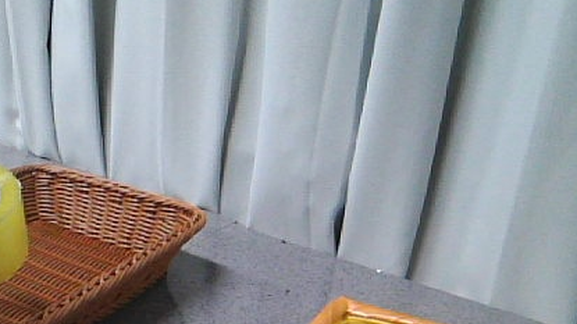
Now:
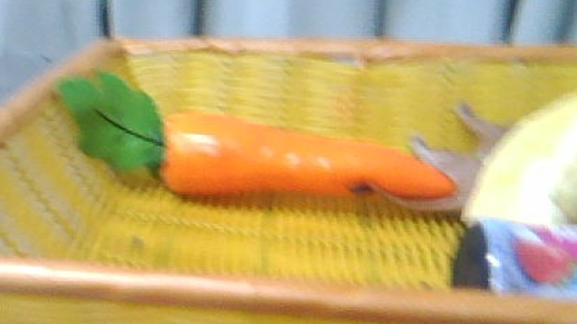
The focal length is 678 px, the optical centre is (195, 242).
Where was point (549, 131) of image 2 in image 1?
out of view
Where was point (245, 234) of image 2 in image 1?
out of view
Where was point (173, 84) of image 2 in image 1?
out of view
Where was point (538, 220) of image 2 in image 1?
out of view
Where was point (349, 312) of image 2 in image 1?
out of view
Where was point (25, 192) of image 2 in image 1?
out of view
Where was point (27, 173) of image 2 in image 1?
out of view
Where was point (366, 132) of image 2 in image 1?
out of view
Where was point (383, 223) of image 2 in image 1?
out of view
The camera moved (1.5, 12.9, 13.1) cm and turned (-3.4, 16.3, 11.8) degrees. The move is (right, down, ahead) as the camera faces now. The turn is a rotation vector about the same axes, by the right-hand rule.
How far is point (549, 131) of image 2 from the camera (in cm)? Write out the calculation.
Same point in image 1: out of view, so can't triangulate
Depth by eye: about 29.5 cm
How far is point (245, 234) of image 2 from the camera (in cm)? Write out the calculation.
Same point in image 1: out of view, so can't triangulate
Depth by eye: about 31.9 cm
